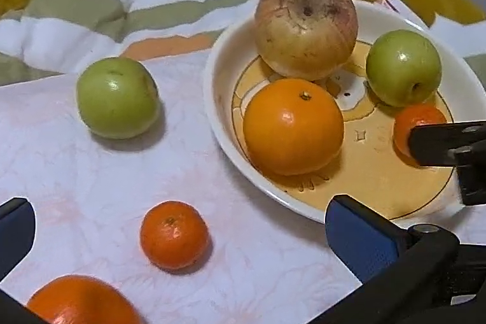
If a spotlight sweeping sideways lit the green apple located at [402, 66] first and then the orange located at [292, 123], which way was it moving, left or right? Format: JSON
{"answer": "left"}

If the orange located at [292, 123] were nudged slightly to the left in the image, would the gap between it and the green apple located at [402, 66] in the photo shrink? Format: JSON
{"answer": "no"}

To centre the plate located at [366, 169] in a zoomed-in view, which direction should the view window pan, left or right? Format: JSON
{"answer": "right"}

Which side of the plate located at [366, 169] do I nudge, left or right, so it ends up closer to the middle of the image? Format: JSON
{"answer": "right"}

